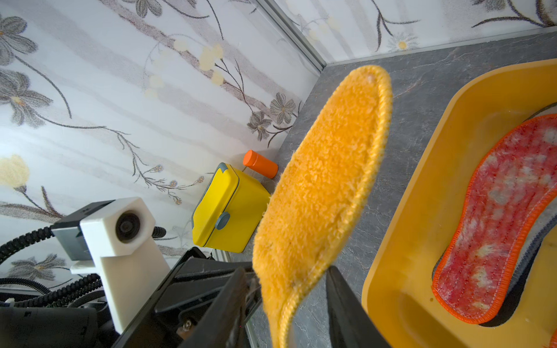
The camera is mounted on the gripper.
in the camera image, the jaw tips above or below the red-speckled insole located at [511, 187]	below
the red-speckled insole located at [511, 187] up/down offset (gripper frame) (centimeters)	down by 2.9
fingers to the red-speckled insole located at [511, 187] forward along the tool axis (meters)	0.130
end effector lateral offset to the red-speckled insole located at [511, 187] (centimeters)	right by 25.9
